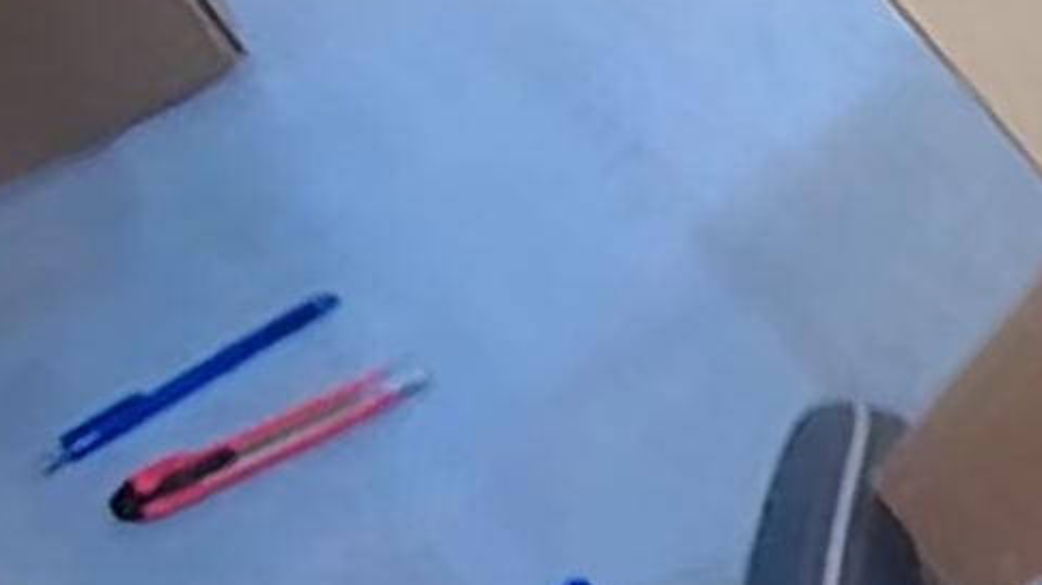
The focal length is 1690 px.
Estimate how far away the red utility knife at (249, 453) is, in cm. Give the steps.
Edges: (114, 515), (425, 373)
Actual size across the view ≈ 14.3 cm
Size in the image = √((425 - 114)² + (515 - 373)²) = 342 px
Distance = focal length × actual size / size in the image = 1690 × 14.3 / 342 = 70.7 cm
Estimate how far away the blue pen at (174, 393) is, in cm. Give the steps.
Edges: (43, 462), (336, 293)
Actual size across the view ≈ 14.4 cm
Size in the image = √((336 - 43)² + (462 - 293)²) = 338 px
Distance = focal length × actual size / size in the image = 1690 × 14.4 / 338 = 72.0 cm
